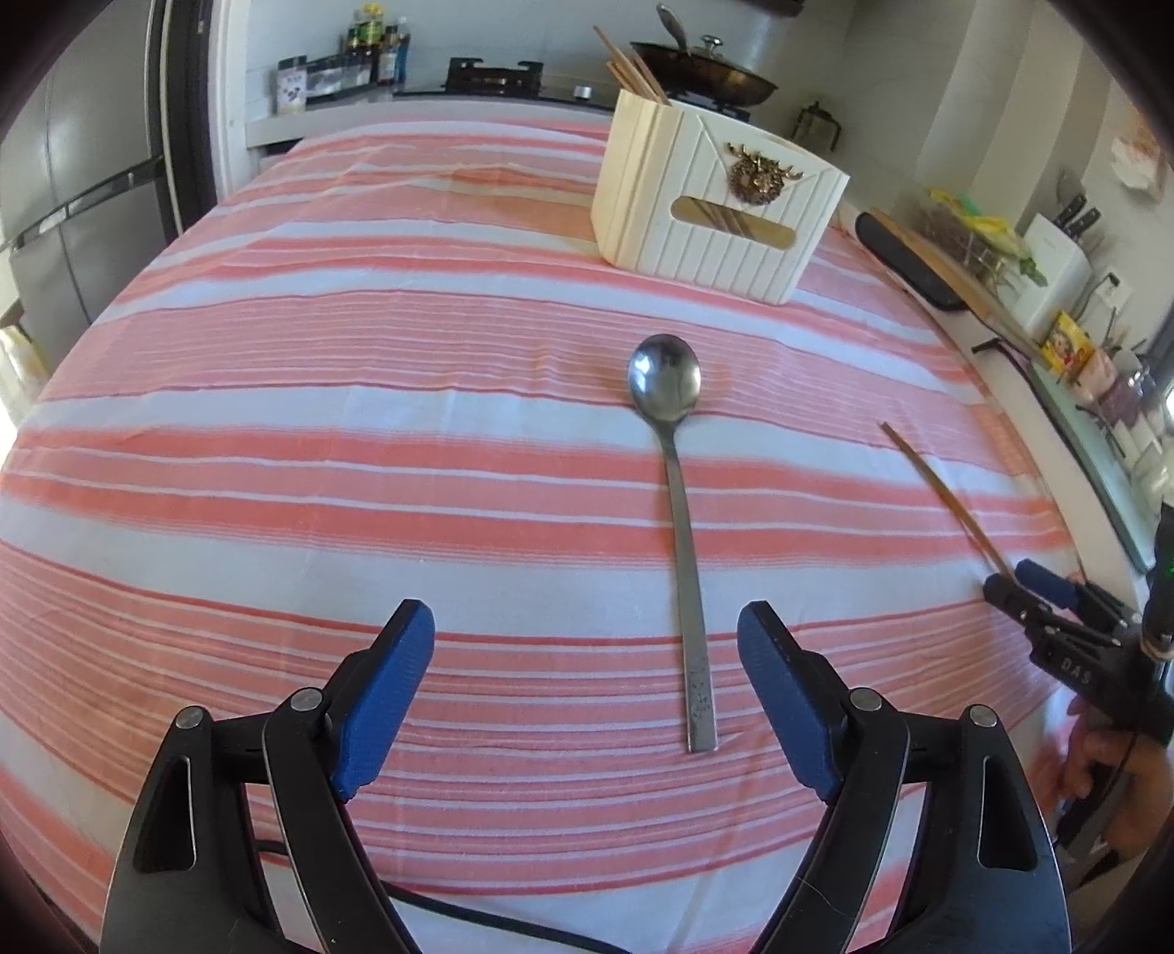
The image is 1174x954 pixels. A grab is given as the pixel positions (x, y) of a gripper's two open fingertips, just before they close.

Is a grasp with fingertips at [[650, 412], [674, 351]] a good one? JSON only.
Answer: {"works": false, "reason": "slips"}

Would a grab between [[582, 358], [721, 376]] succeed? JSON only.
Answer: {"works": true}

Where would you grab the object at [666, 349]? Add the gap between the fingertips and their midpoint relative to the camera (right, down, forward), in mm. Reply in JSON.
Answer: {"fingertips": [[605, 362], [716, 411]], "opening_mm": 58, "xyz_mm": [37, -47, 207]}

